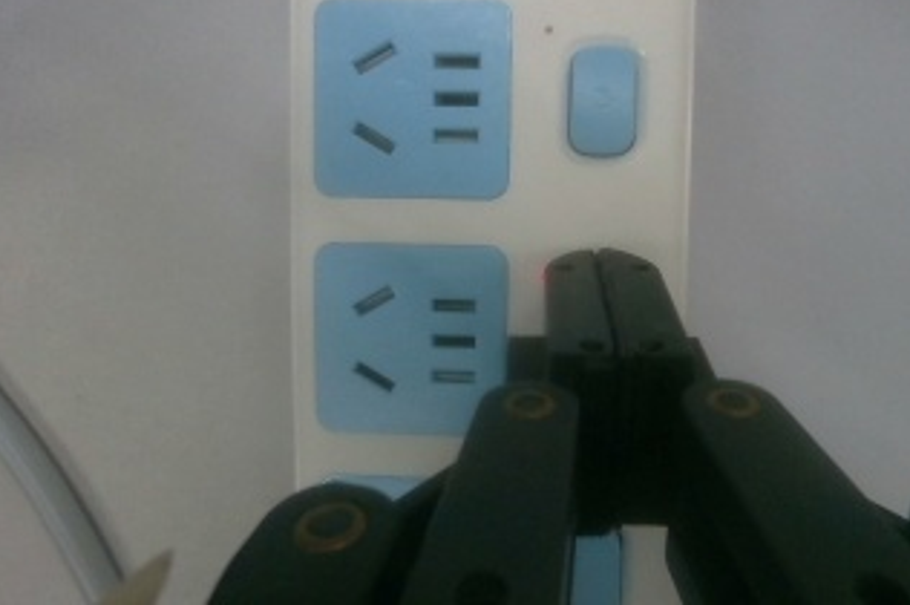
I'd like to know the width of the blue switch at pixel (603,99). (Unit: m) Use a full sentence.
From the image, the width of the blue switch at pixel (603,99) is estimated at 0.012m.
how far away is the small red light at pixel (545,278) from the camera in this shot
(Unit: m) Use a full sentence.
The distance from the camera to the small red light at pixel (545,278) is 0.108m.
Figure out the length of the blue switch at pixel (603,99). (Unit: m) Use a full sentence.
The longest side of the blue switch at pixel (603,99) is approximately 0.019m.
How far back from the lens is the blue switch at pixel (603,99) in m? Use a full sentence.
The camera's distance to the blue switch at pixel (603,99) comes out to 0.105m.
